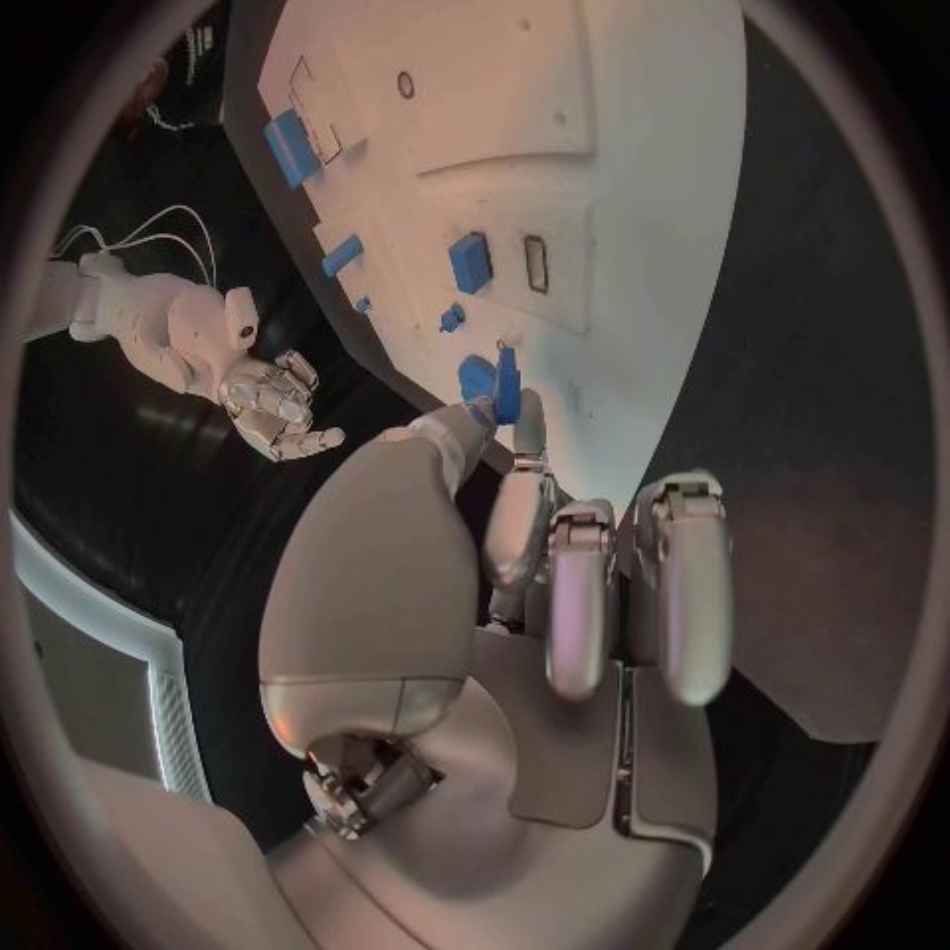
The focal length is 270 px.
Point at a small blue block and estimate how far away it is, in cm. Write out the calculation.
Location: (470, 256)
Opposite edges: (464, 238), (478, 289)
Size in the image = √((478 - 464)² + (289 - 238)²) = 53 px
True size ≈ 2.4 cm
Distance from the camera = focal length × true size / size in the image = 270 × 2.4 / 53 = 12.2 cm
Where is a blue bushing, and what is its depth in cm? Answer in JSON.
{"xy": [351, 248], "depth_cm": 18.7}
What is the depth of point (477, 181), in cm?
10.4
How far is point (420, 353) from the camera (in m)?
0.291
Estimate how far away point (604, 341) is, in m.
0.122
